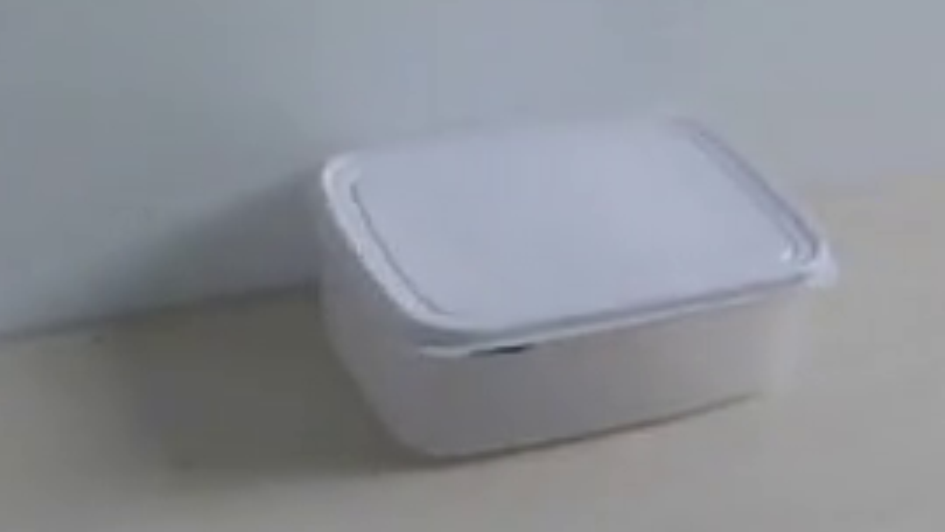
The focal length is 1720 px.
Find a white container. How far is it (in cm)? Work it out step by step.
Location: (561, 274)
Endpoints: (328, 321), (817, 231)
Apparent size = √((817 - 328)² + (321 - 231)²) = 497 px
Physical size ≈ 19.6 cm
Depth = focal length × physical size / apparent size = 1720 × 19.6 / 497 = 67.8 cm
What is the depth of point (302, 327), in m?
0.70
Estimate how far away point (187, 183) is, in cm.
65.4
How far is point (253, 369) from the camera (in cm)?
67.4
